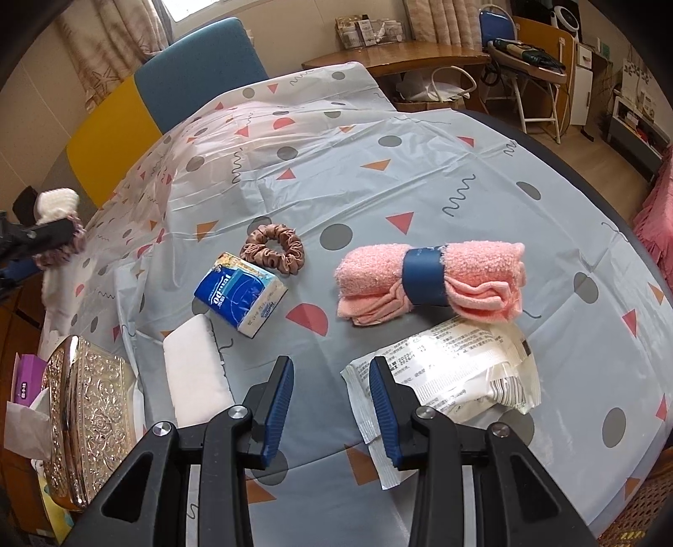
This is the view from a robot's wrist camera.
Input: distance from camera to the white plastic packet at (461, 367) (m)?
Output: approximately 0.121 metres
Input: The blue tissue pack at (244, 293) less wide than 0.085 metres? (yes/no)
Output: yes
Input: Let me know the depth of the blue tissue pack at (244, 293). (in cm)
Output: approximately 20.2 centimetres
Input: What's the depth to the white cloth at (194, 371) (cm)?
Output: approximately 19.0 centimetres
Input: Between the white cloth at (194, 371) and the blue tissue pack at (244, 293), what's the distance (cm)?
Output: approximately 8.0 centimetres
